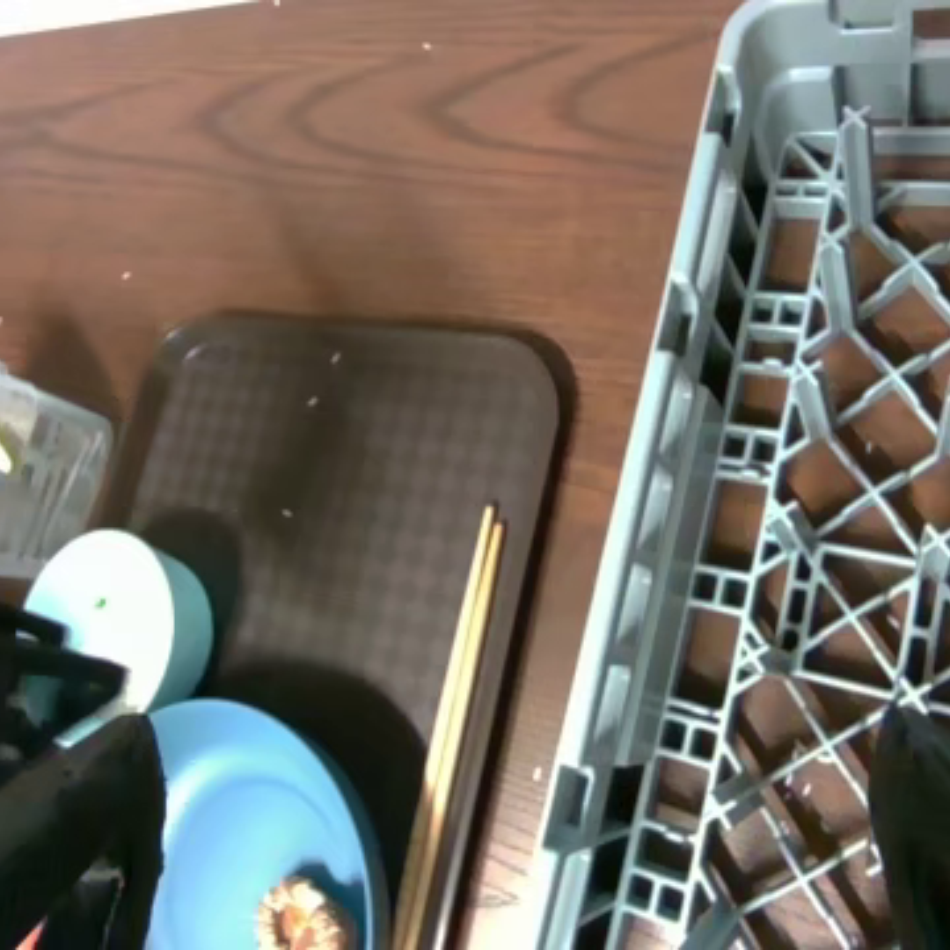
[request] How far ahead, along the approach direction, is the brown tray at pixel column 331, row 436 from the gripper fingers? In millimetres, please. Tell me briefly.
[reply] About 393 millimetres.
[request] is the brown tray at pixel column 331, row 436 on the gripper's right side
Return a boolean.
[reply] false
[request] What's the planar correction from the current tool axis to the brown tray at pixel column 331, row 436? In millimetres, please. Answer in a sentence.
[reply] Shift 116 millimetres to the left and 120 millimetres down.
